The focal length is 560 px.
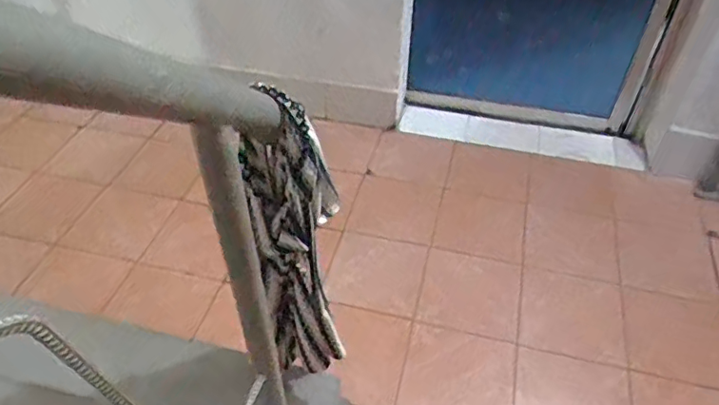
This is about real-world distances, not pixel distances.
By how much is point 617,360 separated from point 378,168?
98.6cm

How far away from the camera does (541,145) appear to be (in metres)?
2.224

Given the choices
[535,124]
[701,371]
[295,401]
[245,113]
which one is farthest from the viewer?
[535,124]

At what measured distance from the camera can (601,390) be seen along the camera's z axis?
143.9cm

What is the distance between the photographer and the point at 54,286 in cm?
179.0

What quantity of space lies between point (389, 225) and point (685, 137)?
1.082 meters

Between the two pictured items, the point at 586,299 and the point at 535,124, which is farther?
the point at 535,124

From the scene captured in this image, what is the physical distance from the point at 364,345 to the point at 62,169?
1.132 meters

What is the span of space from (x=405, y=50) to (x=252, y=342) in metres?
1.250

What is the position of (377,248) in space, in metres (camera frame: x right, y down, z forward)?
(0.055, 0.144, 1.738)

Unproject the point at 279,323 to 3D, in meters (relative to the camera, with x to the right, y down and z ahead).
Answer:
(-0.160, 0.241, 1.108)

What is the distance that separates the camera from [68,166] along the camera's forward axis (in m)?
1.788

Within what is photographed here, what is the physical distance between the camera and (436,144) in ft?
6.847

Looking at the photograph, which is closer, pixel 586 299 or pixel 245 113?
pixel 245 113

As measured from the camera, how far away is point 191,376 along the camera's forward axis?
4.235 ft

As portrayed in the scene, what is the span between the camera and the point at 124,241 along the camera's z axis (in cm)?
170.6

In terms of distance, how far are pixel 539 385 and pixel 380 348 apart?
16.73 inches

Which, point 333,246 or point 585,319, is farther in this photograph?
point 333,246

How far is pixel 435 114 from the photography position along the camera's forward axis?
2.176 metres

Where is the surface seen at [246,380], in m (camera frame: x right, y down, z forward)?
(-0.263, 0.416, 1.300)

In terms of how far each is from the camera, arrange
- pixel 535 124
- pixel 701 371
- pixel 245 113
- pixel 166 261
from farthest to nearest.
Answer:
pixel 535 124 → pixel 166 261 → pixel 701 371 → pixel 245 113

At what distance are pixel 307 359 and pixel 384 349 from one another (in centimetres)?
39.8

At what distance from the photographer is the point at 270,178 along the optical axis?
2.880ft
